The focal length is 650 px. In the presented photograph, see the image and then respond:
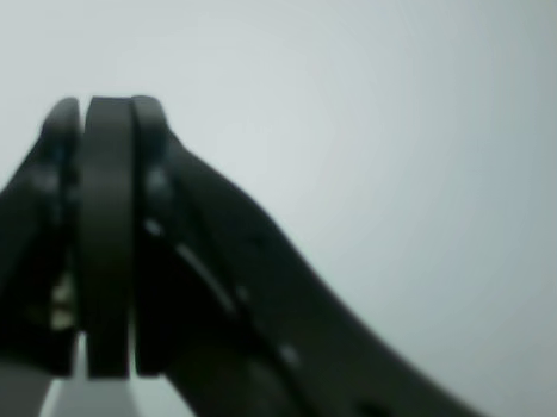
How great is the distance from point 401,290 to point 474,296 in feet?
0.08

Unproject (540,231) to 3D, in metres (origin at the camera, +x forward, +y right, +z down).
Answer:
(0.248, 0.089, 0.008)

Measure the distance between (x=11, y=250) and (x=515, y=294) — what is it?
7.90 inches

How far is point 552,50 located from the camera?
0.27 meters

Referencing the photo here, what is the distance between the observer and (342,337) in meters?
0.07

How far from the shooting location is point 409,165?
0.25 meters

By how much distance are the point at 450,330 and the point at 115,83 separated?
14.7cm

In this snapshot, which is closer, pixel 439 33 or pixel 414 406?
pixel 414 406

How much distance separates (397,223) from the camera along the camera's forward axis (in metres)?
0.24

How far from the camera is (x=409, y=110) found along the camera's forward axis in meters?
0.25

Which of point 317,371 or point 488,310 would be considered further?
point 488,310

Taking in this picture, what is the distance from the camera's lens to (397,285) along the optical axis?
0.774 ft

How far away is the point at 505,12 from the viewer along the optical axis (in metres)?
0.27

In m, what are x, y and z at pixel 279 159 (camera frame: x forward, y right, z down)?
(0.240, -0.001, -0.018)

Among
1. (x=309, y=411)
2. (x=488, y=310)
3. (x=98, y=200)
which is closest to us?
(x=309, y=411)

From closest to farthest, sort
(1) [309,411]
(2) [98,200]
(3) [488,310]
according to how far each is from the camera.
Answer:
(1) [309,411], (2) [98,200], (3) [488,310]

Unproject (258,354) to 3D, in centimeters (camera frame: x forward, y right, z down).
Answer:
(6.9, -0.2, 1.5)

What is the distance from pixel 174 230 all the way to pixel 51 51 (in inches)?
7.08

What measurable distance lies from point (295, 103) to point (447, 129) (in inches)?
2.19

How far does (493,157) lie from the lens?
25.1 centimetres

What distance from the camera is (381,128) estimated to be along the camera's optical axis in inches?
9.75

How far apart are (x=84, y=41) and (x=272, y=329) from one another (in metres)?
0.20

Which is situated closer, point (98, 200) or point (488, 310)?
point (98, 200)
